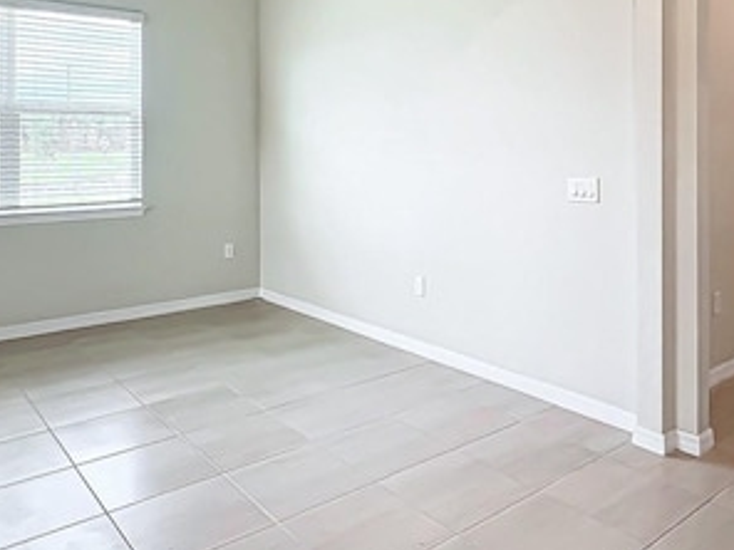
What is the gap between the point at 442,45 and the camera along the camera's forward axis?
3756 mm

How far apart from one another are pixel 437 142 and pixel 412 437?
5.61 feet

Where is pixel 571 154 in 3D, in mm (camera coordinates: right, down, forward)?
(1016, -609, 3198)

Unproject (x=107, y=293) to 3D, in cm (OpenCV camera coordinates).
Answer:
(-191, 9, 504)

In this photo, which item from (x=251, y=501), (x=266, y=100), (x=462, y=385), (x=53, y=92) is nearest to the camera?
(x=251, y=501)

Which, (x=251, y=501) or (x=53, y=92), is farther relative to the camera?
(x=53, y=92)

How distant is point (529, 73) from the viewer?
10.8 ft

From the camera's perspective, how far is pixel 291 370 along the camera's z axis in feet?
13.2

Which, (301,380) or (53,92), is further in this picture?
(53,92)

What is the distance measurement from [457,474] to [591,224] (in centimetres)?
131

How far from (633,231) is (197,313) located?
11.4 feet

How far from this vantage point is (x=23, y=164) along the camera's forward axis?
4572 millimetres

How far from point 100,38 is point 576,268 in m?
3.71

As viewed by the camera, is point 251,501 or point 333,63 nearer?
point 251,501

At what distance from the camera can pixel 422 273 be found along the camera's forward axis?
4.19 metres

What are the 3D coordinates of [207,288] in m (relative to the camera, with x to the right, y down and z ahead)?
(-1.29, 0.06, 5.51)

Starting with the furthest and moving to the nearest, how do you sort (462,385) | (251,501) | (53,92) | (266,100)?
1. (266,100)
2. (53,92)
3. (462,385)
4. (251,501)

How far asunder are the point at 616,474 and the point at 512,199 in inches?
55.9

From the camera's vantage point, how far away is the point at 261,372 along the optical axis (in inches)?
157

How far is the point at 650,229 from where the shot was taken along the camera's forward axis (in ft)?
9.20

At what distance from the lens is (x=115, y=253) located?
5025 millimetres

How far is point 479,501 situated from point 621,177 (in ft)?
5.00

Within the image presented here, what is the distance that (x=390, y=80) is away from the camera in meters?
4.16
